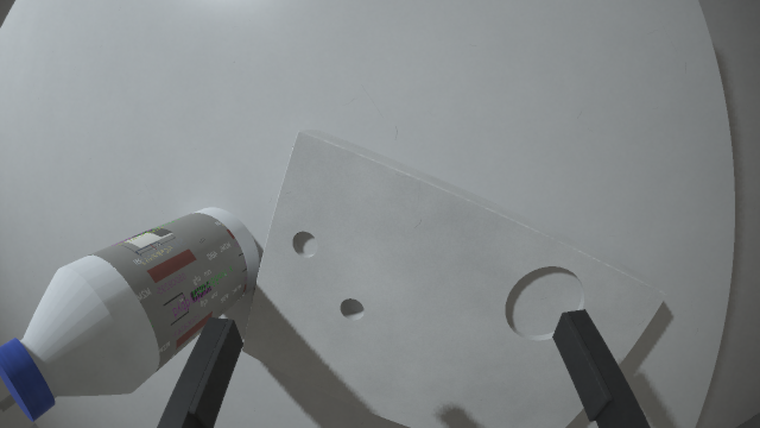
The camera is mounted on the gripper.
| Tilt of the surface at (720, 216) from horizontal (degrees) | 0 |
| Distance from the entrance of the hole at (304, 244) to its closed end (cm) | 0.4 |
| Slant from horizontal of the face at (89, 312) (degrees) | 59 |
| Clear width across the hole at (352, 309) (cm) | 1.3 |
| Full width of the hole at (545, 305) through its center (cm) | 4.1 |
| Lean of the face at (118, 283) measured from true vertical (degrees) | 0 |
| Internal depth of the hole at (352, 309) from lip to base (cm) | 0.9 |
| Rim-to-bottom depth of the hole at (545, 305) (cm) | 0.5 |
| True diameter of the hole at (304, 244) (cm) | 1.4 |
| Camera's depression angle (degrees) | 72 |
